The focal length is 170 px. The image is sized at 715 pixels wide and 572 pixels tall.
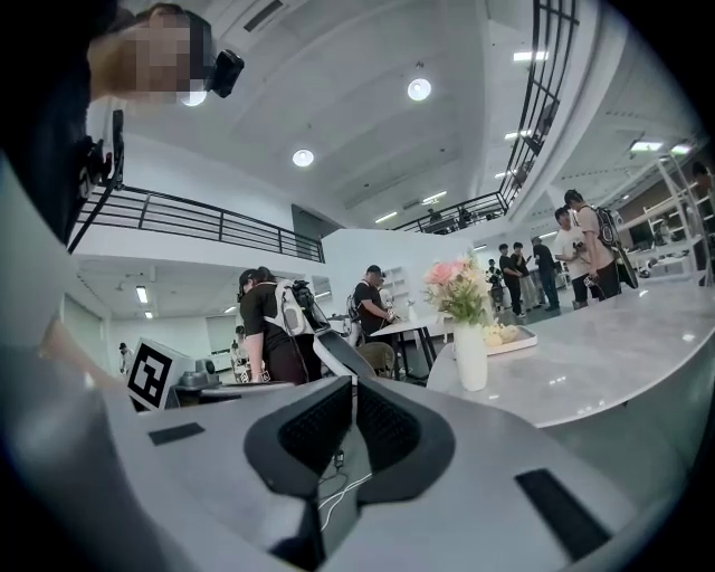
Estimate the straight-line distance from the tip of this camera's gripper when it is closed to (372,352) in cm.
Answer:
151.1

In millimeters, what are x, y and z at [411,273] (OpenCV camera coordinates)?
(1135, -392, 3501)

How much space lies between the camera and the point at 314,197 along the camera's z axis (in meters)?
4.920

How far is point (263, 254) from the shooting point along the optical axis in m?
3.284

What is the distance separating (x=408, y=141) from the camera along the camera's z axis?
3761 mm

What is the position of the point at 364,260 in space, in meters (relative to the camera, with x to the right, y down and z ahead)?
(0.146, -0.715, 3.892)

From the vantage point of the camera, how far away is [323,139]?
3.418m

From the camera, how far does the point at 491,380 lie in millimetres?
334

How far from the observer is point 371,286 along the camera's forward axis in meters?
2.110

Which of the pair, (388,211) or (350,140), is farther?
(388,211)

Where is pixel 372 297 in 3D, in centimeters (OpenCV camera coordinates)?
(17.0, 7.6, 203.2)

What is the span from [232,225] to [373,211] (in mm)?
5386

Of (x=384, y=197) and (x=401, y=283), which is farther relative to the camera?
(x=384, y=197)

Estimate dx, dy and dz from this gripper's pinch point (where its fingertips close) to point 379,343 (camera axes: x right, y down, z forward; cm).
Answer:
(20.3, 43.7, 143.8)

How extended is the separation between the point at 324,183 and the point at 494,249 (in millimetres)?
5563

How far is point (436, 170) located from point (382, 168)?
190.2 cm

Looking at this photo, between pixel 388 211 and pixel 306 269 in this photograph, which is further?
pixel 388 211

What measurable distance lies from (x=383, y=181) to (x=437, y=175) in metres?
1.930

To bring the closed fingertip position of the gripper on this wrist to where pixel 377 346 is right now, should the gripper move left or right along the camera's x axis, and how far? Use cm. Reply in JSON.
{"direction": "right", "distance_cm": 18.0}

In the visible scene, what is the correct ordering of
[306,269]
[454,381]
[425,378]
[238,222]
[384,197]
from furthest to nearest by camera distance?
[384,197] > [306,269] > [238,222] > [425,378] > [454,381]

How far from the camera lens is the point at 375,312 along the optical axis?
1.940m

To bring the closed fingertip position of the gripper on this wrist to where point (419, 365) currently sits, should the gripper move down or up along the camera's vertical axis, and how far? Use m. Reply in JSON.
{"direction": "down", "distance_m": 1.045}

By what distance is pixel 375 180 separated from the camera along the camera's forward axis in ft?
16.855

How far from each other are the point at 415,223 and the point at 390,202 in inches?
69.17

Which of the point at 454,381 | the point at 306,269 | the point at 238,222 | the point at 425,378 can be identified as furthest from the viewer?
the point at 306,269

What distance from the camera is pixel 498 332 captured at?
0.477 metres

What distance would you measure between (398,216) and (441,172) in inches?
101.40
